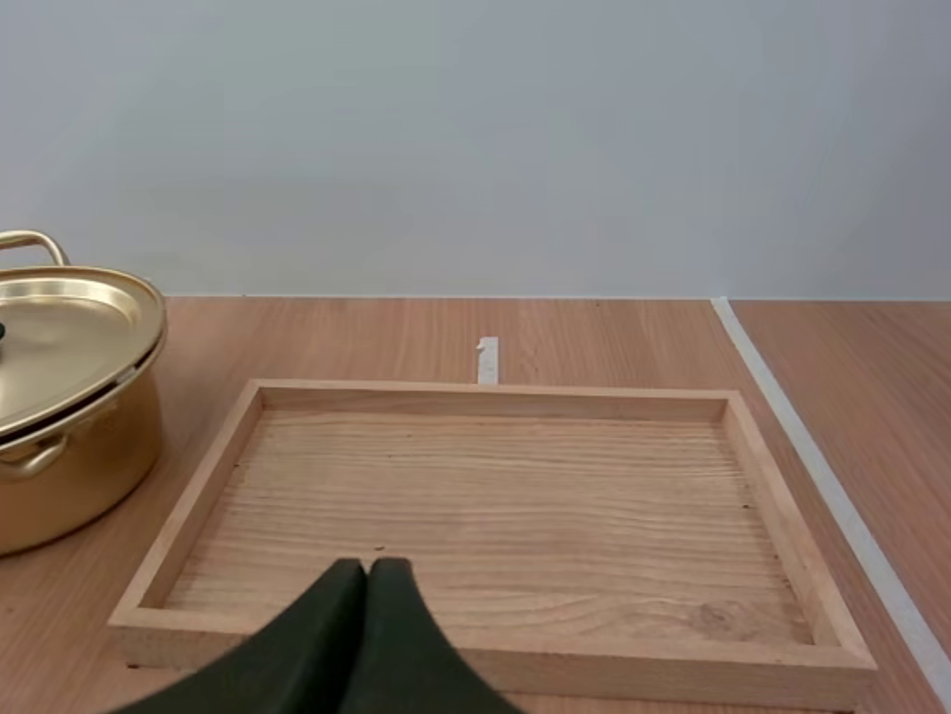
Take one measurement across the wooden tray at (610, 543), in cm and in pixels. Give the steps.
Actual span ≈ 25.9 cm
Edge pixels: (171, 516), (818, 553)
Span in pixels = √((818 − 171)² + (553 − 516)²) = 648 px
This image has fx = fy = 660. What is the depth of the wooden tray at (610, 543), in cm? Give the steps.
Depth = focal length × actual span / span in pixels = 660 × 25.9 / 648 = 26.4 cm
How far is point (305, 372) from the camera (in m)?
0.407
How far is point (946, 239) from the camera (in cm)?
43.4
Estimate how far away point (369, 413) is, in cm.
35.3
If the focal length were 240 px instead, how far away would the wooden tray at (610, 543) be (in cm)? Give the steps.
Depth = focal length × actual span / span in pixels = 240 × 25.9 / 648 = 9.6 cm
